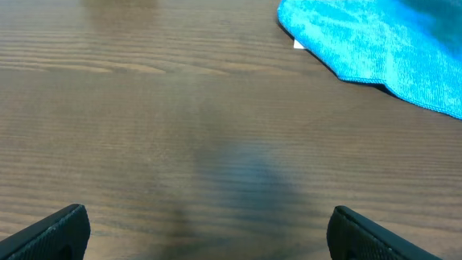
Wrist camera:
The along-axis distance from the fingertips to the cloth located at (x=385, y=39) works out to 0.28 m.
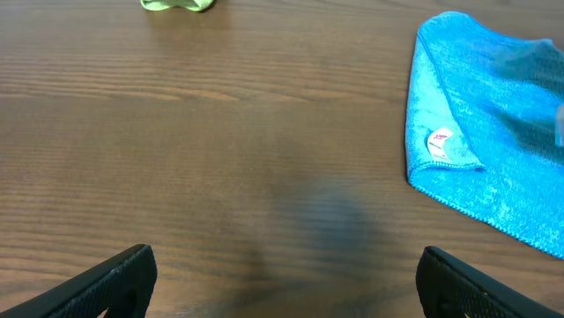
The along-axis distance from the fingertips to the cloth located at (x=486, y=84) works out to 0.26 m.
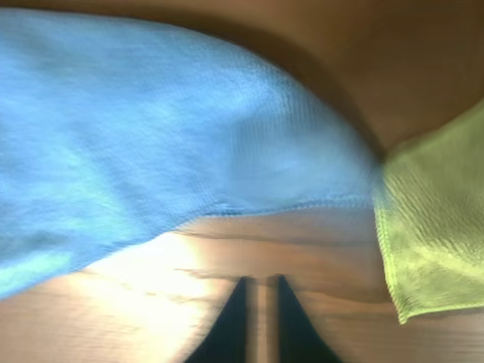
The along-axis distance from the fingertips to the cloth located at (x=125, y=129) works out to 0.08 m.
